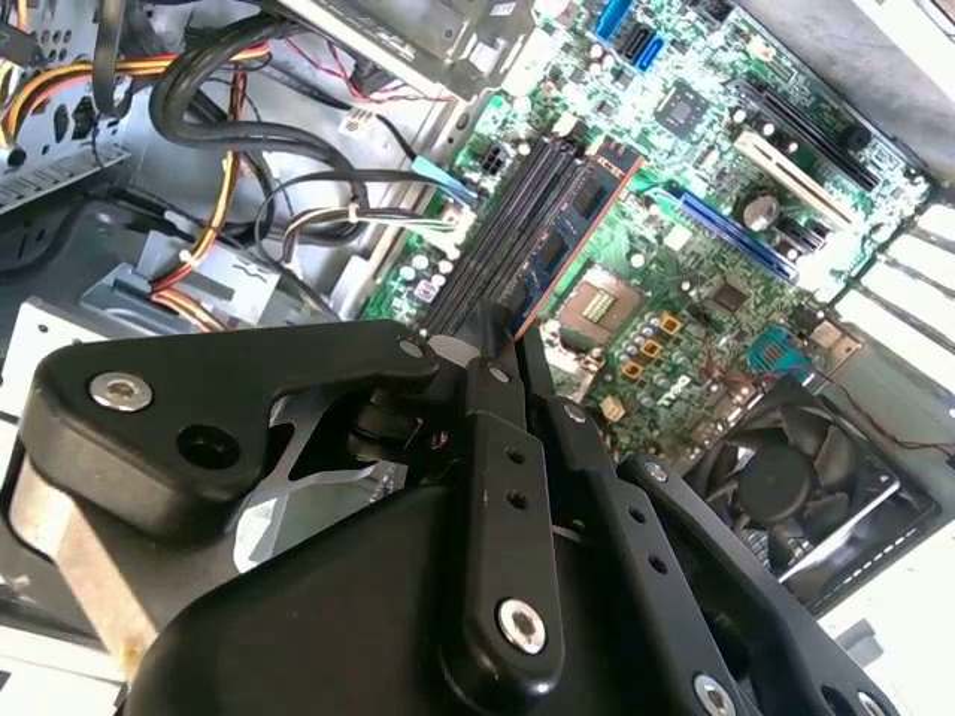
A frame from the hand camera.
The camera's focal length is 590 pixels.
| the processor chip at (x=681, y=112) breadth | 0.023 m. |
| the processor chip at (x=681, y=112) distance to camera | 0.303 m. |
